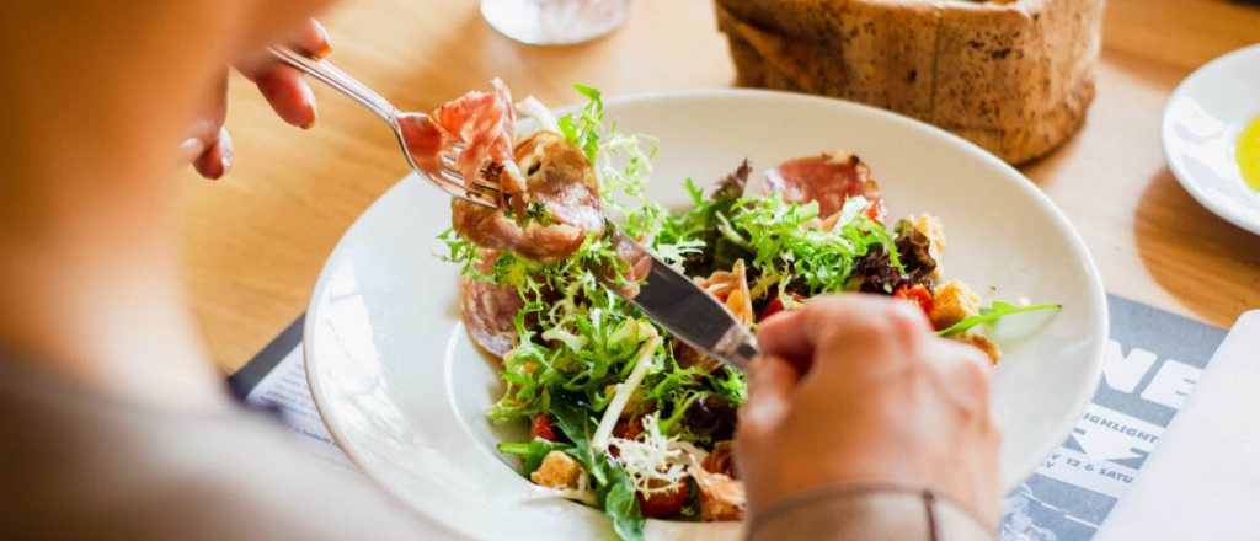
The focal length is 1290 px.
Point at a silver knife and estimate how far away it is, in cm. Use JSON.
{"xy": [681, 305], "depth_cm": 47.2}
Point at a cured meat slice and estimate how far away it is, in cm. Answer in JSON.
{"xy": [551, 197], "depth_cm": 49.2}
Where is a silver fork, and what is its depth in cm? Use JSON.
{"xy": [400, 127], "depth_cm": 47.5}
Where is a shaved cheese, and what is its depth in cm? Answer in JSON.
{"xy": [625, 390], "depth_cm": 50.5}
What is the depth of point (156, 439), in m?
0.28
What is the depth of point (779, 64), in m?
0.65
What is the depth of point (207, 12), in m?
0.28
